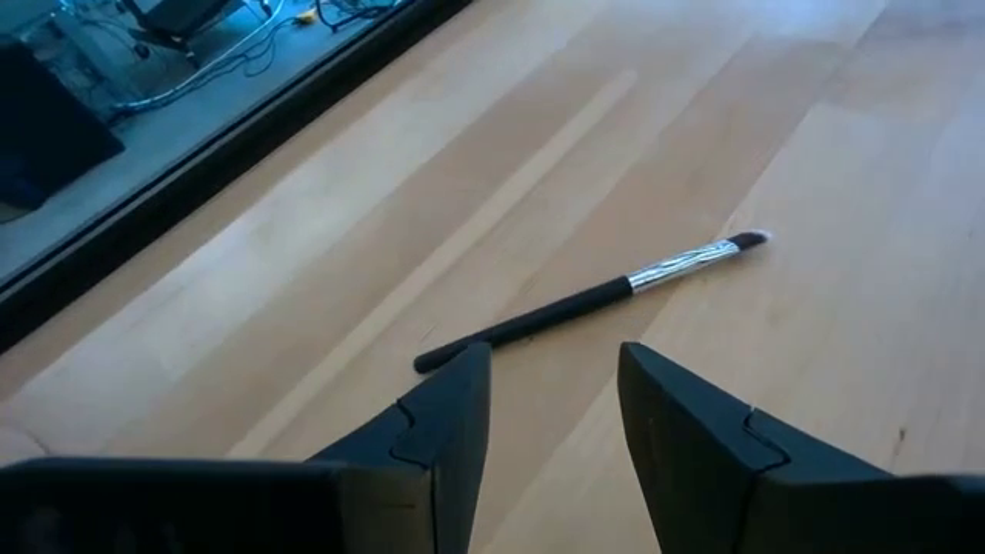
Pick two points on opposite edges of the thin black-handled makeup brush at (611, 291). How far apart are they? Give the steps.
Actual size ≈ 13.4 cm
Opposite edges: (414, 368), (764, 232)
Apparent size = √((764 − 414)² + (368 − 232)²) = 375 px
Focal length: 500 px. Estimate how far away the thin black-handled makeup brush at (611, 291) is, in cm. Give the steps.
Depth = focal length × actual size ÷ apparent size = 500 × 13.4 ÷ 375 = 17.9 cm
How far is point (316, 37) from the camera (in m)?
2.482
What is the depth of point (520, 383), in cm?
16.6
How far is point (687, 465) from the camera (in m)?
0.072
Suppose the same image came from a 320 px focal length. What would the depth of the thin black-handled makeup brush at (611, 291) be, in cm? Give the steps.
Depth = focal length × actual size ÷ apparent size = 320 × 13.4 ÷ 375 = 11.4 cm
